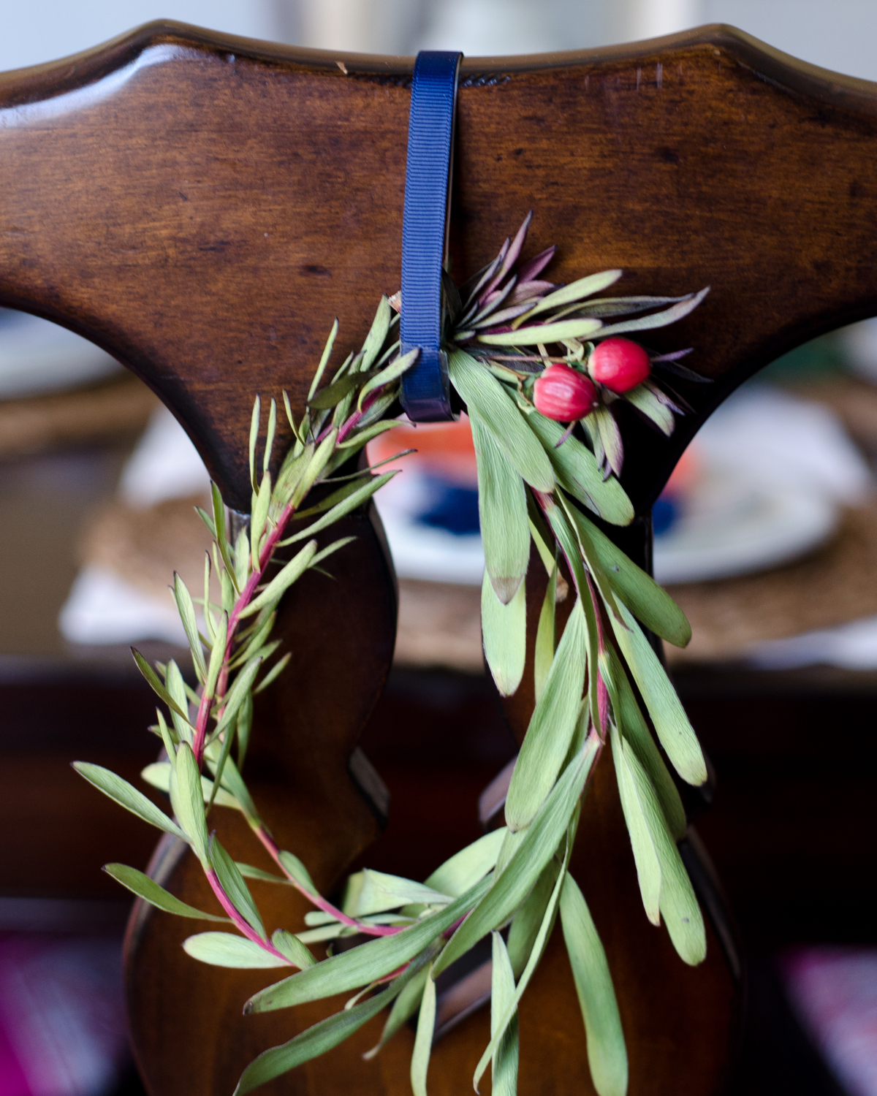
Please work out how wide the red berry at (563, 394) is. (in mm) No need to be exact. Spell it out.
Eleven millimetres.
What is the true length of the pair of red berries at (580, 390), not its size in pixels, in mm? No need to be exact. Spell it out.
Twenty-five millimetres.
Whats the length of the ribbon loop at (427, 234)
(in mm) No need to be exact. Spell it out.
Seventy-seven millimetres.
